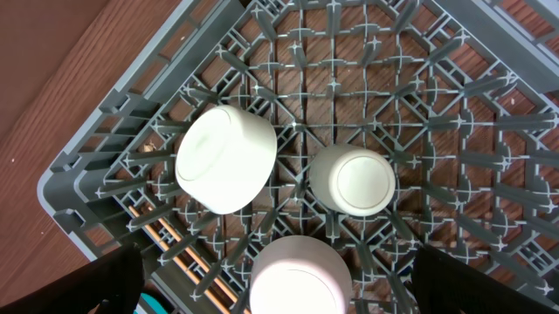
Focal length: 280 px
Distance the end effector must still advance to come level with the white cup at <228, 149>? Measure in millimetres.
Something like 169mm.
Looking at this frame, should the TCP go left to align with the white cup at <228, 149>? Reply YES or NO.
YES.
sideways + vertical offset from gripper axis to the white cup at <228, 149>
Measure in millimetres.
It's 46mm left and 32mm down.
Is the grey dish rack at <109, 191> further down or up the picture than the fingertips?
In the picture, the grey dish rack at <109, 191> appears further up.
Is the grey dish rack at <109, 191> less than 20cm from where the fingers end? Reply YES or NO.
NO.
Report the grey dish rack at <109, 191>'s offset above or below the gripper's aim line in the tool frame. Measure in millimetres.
Go 124mm down.
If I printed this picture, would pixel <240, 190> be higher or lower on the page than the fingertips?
Pixel <240, 190> is higher in the picture.
